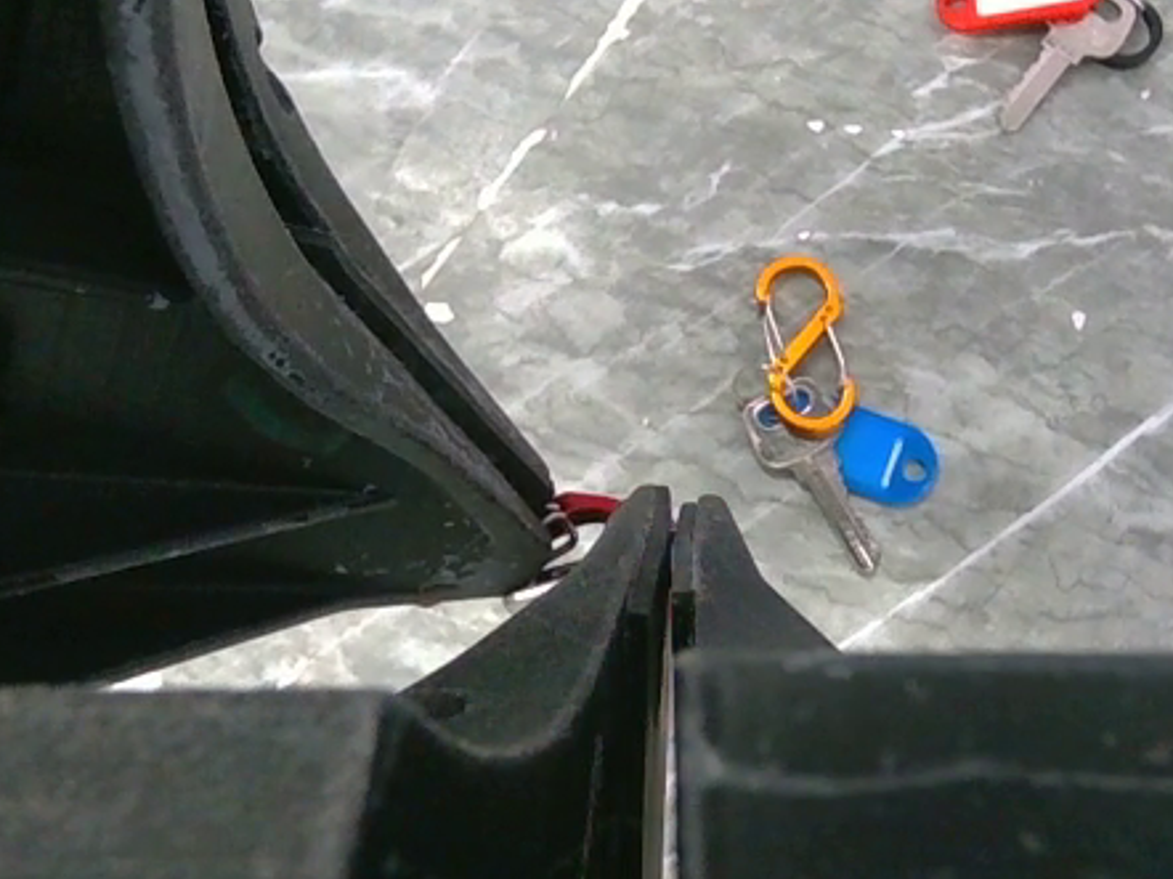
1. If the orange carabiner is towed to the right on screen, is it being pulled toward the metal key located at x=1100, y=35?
yes
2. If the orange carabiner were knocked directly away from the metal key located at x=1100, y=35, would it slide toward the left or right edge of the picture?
left
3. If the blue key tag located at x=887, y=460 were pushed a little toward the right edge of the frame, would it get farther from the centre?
yes
